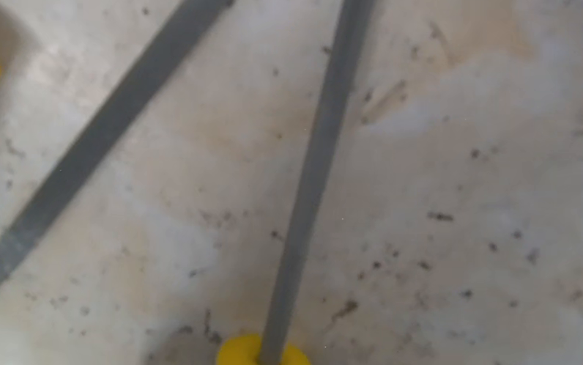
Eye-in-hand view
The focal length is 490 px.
> Please compute the straight-line distance between the surface at <61, 148> and the surface at <521, 87>. Give it in inches. A rough figure will do. Say it as you would aloud.
Three inches
> What distance is the surface at <209, 59> from the camera at? Give it in inches. A rough figure will do. Say it as you would aloud.
Three inches
> At what distance from the camera does the surface at <61, 148> appear? Give it in inches. A rough figure will do. Say it as you would aloud.
Three inches
> distance from camera to the surface at <521, 87>? Give it in inches. A rough figure will do. Say it as you would aloud.
Three inches
> Work out how far the surface at <425, 163> is from the camera's viewpoint. Give it in inches. A rough figure will do. Say it as you would aloud.
Three inches
